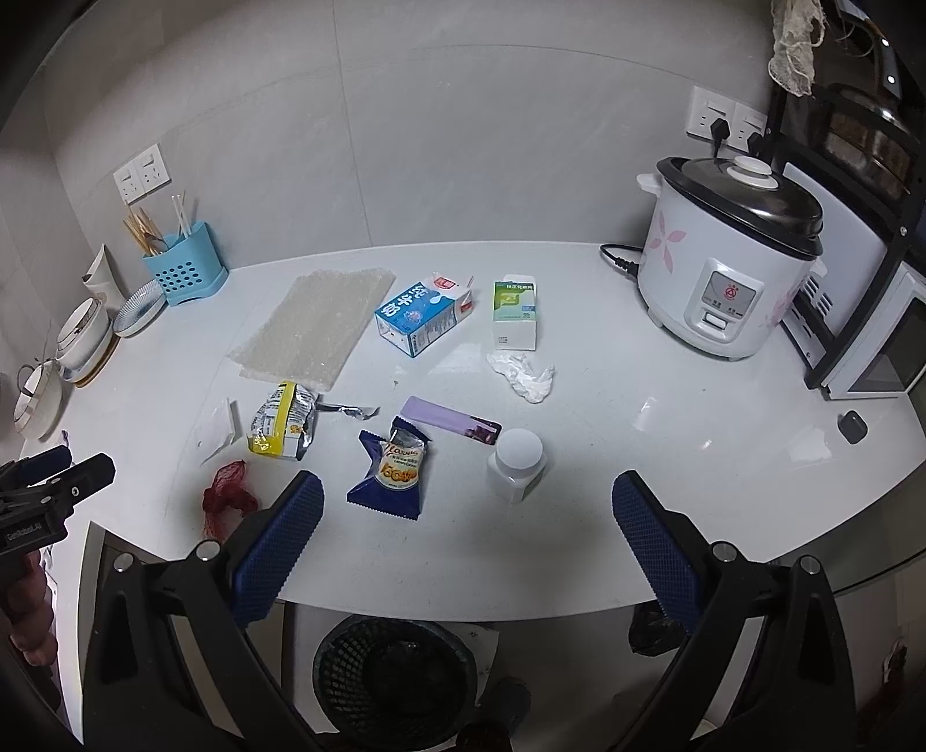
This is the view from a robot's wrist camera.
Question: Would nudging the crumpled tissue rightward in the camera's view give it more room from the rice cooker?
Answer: No

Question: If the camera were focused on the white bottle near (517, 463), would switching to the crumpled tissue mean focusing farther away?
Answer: Yes

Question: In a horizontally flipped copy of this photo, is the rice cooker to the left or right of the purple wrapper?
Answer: Left

